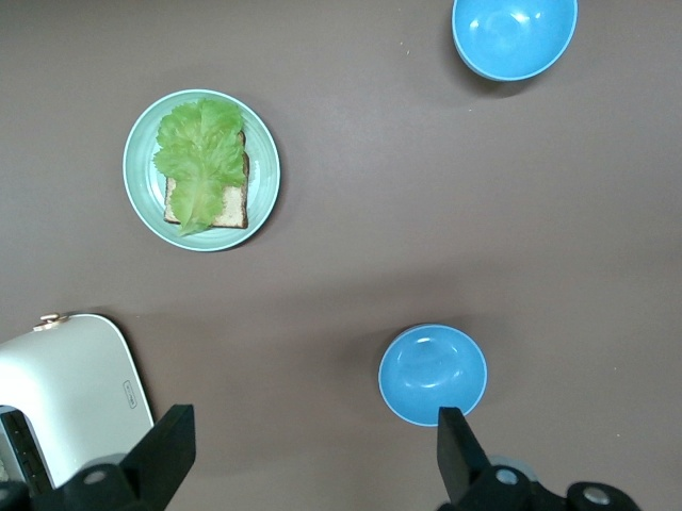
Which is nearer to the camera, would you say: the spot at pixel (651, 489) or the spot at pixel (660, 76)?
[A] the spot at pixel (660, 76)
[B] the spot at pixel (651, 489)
A
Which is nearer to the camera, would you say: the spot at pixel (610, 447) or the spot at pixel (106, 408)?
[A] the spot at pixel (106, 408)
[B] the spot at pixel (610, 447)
A
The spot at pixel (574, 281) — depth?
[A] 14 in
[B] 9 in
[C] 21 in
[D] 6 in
C
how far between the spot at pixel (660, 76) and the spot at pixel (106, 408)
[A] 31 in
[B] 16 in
A
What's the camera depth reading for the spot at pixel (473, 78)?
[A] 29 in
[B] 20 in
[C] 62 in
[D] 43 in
B
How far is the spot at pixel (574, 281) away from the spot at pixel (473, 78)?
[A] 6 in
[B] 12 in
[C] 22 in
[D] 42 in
B
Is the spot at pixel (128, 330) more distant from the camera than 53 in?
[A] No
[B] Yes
A
